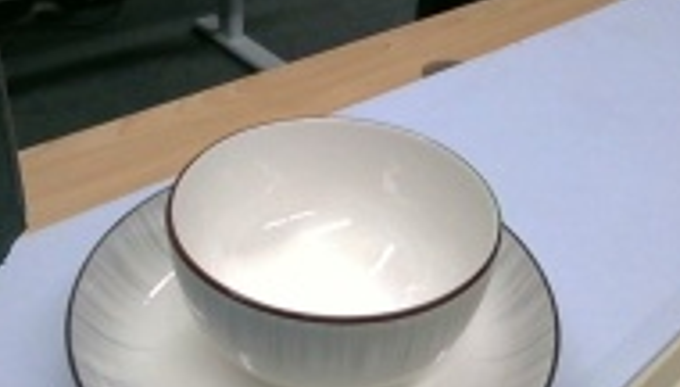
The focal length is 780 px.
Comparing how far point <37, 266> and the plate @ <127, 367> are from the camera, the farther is point <37, 266>.
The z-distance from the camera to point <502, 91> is 50.4 centimetres.
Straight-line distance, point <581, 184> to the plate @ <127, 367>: 25.4 centimetres.
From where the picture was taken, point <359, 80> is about 54.9 centimetres away.
